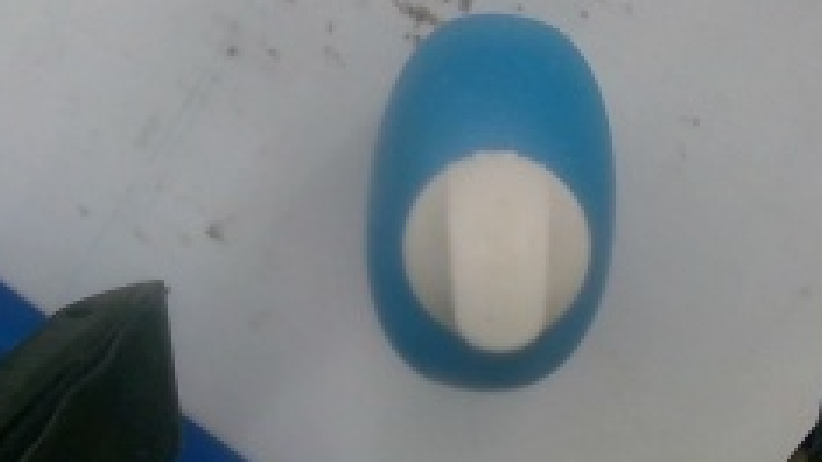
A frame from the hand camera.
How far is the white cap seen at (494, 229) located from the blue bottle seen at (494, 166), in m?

approx. 0.014 meters

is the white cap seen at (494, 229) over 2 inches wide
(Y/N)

N

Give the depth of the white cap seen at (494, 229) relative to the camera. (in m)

approx. 0.124 meters

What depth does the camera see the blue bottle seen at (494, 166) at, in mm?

approx. 132 millimeters

